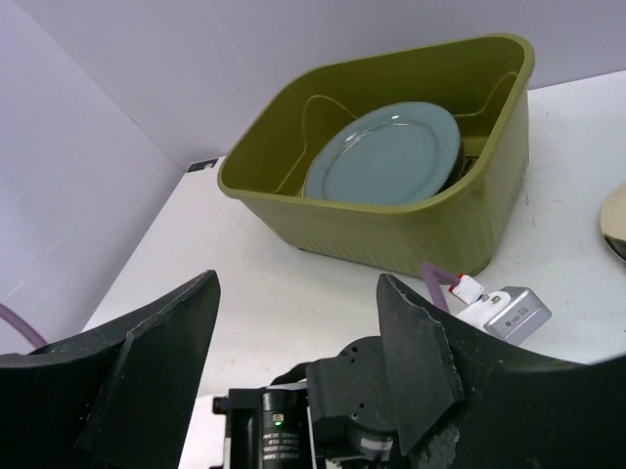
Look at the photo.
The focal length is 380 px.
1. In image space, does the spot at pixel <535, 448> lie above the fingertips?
no
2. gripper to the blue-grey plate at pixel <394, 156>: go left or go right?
right
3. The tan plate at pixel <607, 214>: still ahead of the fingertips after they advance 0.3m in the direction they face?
no
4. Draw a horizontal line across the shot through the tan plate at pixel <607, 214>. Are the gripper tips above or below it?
below
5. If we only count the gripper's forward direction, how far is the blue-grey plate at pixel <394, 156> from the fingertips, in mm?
322mm
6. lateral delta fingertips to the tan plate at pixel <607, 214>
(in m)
right: 0.321m
